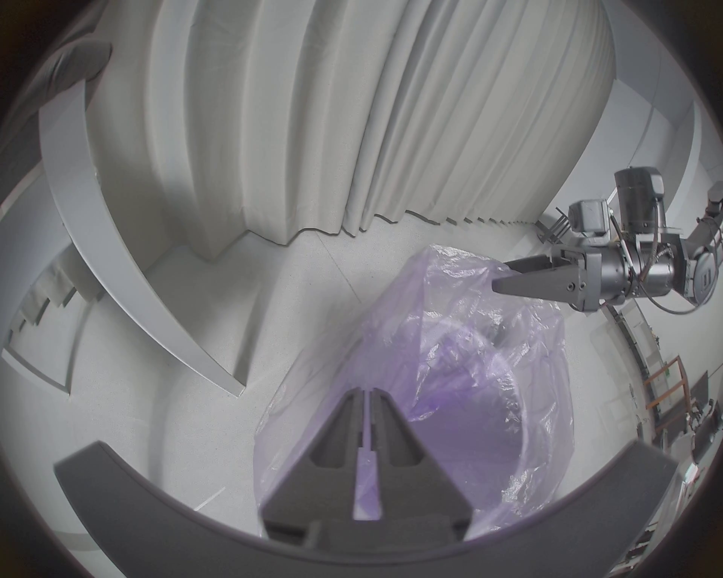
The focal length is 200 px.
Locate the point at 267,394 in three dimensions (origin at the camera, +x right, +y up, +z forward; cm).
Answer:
(-17.4, -19.5, 31.6)

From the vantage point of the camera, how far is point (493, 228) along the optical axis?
126.4 cm

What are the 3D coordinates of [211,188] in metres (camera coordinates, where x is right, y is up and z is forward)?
(-0.337, 0.229, 0.345)

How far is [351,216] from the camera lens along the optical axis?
0.594m

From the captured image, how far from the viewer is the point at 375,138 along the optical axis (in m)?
0.409

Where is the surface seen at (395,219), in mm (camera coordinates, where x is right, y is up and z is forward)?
(143, 289, 769)

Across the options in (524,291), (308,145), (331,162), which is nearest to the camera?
(524,291)

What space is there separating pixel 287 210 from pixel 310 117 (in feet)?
0.784

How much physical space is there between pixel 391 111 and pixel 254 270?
1.739 feet

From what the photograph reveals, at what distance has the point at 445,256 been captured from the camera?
0.156 metres

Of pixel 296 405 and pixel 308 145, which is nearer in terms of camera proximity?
pixel 296 405

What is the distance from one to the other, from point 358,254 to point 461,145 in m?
0.613

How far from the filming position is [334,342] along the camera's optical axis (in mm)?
411

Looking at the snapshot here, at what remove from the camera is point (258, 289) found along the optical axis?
45.1 centimetres

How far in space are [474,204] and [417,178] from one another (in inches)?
21.90

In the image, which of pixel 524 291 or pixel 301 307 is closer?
pixel 524 291

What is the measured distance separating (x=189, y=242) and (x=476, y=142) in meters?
1.061

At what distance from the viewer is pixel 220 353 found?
332 mm

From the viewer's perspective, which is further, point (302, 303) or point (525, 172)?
point (525, 172)

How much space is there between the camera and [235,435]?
0.829 feet

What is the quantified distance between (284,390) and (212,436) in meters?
0.161

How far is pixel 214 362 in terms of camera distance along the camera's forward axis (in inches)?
7.64

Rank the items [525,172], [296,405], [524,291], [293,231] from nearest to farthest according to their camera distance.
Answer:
[524,291] < [296,405] < [293,231] < [525,172]
